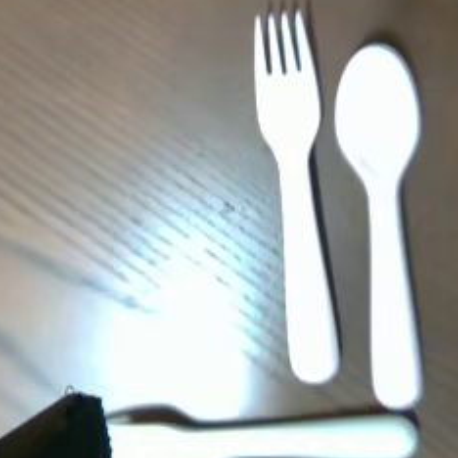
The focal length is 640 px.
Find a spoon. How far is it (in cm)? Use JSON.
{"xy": [376, 98], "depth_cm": 25.9}
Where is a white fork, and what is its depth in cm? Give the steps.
Pixel: (286, 79)
Opposite edges: (280, 14), (314, 383)
Apparent size = √((314 - 280)² + (383 - 14)²) = 371 px
Physical size ≈ 16.2 cm
Distance from the camera = focal length · physical size / apparent size = 640 · 16.2 / 371 = 27.9 cm
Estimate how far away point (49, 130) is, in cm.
27.2
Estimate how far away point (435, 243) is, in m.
0.277
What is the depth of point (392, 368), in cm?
28.9
